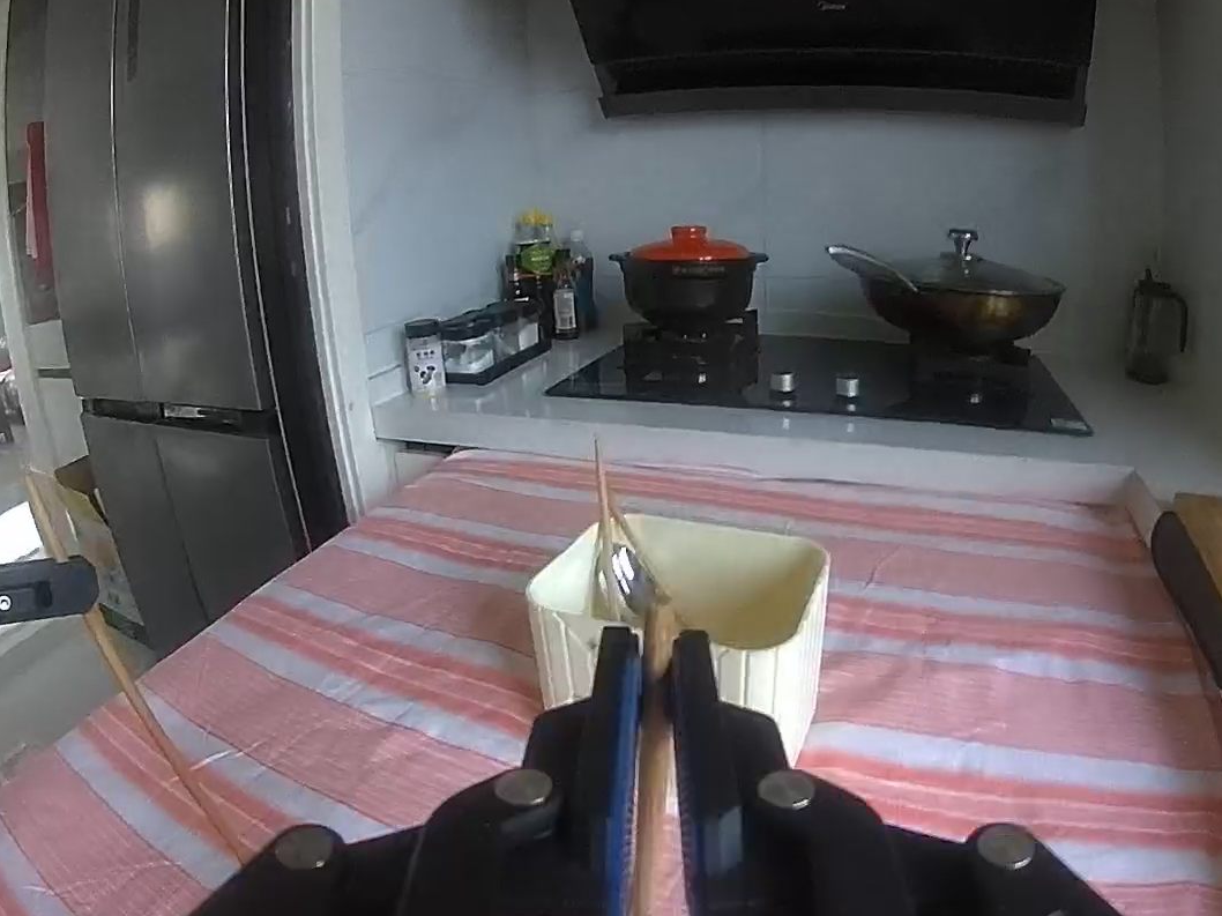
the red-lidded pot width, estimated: 8.4 inches
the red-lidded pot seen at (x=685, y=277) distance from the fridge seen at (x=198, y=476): 37.4 inches
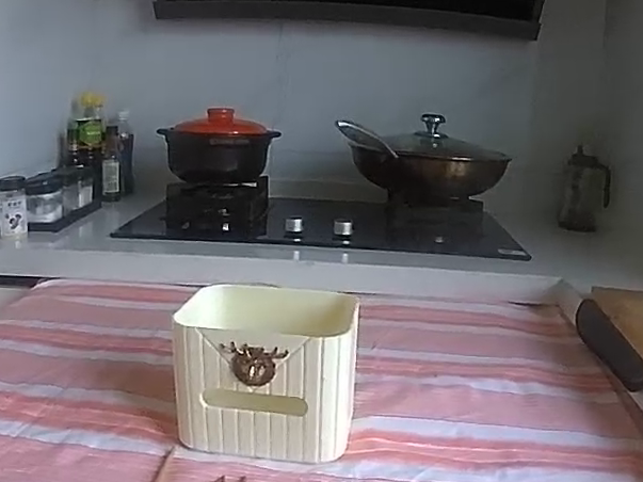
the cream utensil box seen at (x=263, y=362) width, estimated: 6.3 inches
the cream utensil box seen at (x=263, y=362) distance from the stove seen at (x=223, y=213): 29.6 inches
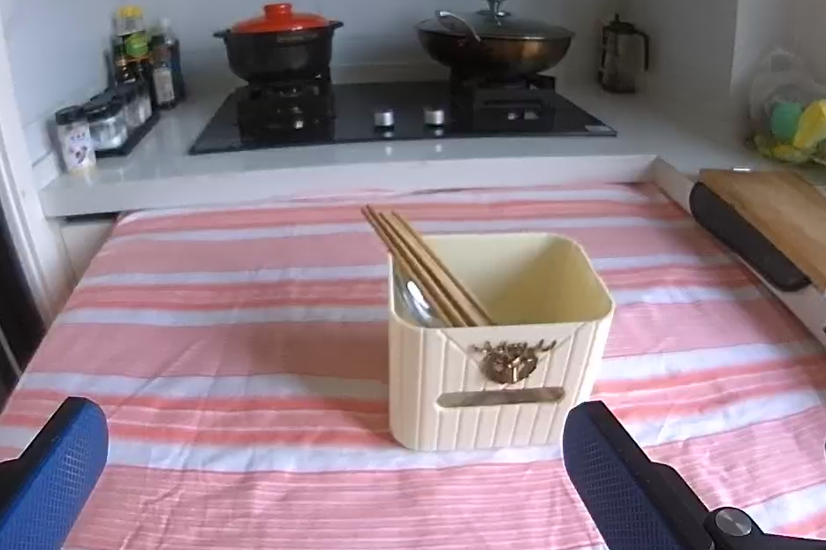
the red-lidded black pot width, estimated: 7.8 inches
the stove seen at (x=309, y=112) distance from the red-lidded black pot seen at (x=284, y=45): 5.2 inches
